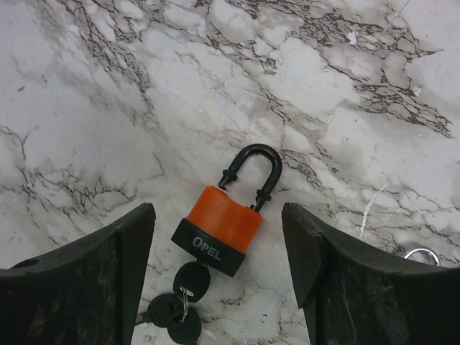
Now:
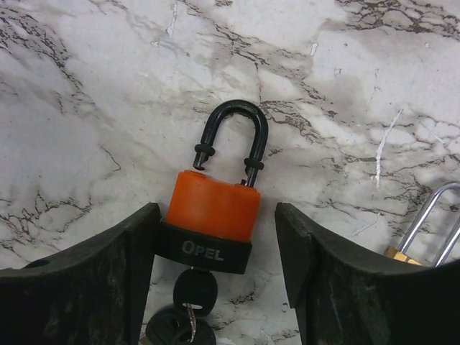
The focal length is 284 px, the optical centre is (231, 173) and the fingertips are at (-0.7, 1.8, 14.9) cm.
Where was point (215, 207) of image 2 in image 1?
[226, 218]
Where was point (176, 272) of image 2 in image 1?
[182, 262]
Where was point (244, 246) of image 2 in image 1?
[239, 255]
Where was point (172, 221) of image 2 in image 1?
[191, 219]
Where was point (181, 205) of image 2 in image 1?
[201, 210]
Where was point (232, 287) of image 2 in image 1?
[225, 289]
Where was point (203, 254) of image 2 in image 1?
[207, 251]
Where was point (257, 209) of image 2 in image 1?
[257, 229]
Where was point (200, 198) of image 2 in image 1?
[217, 209]
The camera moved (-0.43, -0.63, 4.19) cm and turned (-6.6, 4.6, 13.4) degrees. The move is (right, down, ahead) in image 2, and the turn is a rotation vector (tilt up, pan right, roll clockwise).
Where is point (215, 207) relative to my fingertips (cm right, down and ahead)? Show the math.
In image 1: (226, 218)
Lens distortion: small
Corrected for the turn = (226, 218) rotated by (6.6, -4.6, -13.4) degrees = (210, 188)
Shift in y = 188 − 207 = -19 px
Pixels from centre = 188 − 173 = 15 px
Depth = (focal length × move down − pixels from centre × move ahead) / shift = (284 × (-0.63) − 15 × 4.19) / (-19) = (-178.92 − 62.85) / (-19) = -241.77 / (-19) = 12.7 cm
Right of the camera = (x − centre x) × depth / focal length = (215 − 231) × 12.7 / 284 = -0.7 cm
Down from the camera = (y − centre y) × depth / focal length = (207 − 173) × 12.7 / 284 = 1.5 cm
From the fingertips = (right, down, depth) − fingertips = (-0.7, 1.5, 12.7) − (-0.7, 1.8, 14.9) = (0.0, -0.3, -2.2) cm
Between the fingers? no
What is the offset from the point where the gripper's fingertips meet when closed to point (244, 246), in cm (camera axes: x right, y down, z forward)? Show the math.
In image 1: (239, 255)
Lens distortion: small
Corrected for the turn = (239, 255) rotated by (6.6, -4.6, -13.4) degrees = (231, 219)
Shift in y = 219 − 246 = -27 px
Pixels from centre = 219 − 173 = 46 px
Depth = (focal length × move down − pixels from centre × move ahead) / shift = (284 × (-0.63) − 46 × 4.19) / (-27) = (-178.92 − 192.74) / (-27) = -371.66 / (-27) = 13.8 cm
Right of the camera = (x − centre x) × depth / focal length = (244 − 231) × 13.8 / 284 = 0.6 cm
Down from the camera = (y − centre y) × depth / focal length = (246 − 173) × 13.8 / 284 = 3.5 cm
From the fingertips = (right, down, depth) − fingertips = (0.6, 3.5, 13.8) − (-0.7, 1.8, 14.9) = (1.3, 1.7, -1.1) cm
Between the fingers? yes
